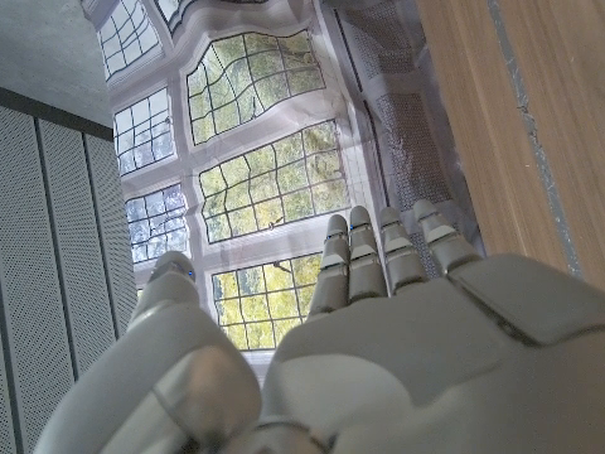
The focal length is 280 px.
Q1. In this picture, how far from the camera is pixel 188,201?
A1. It's about 0.696 m away.

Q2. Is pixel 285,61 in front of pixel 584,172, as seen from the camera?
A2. No.

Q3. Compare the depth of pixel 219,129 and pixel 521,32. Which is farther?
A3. pixel 219,129

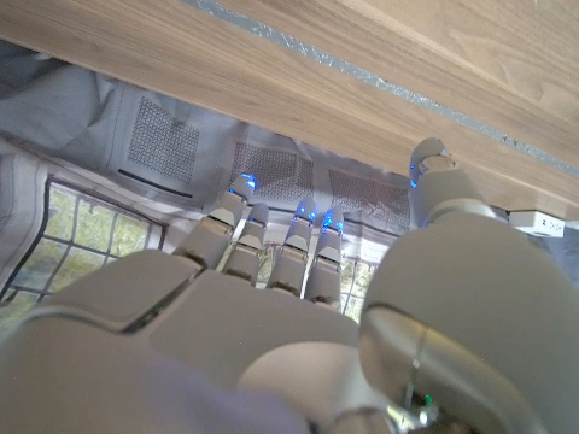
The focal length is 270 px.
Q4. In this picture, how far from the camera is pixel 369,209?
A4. It's about 0.567 m away.

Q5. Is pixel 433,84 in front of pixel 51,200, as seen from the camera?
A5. Yes.

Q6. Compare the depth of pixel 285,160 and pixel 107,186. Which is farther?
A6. pixel 285,160

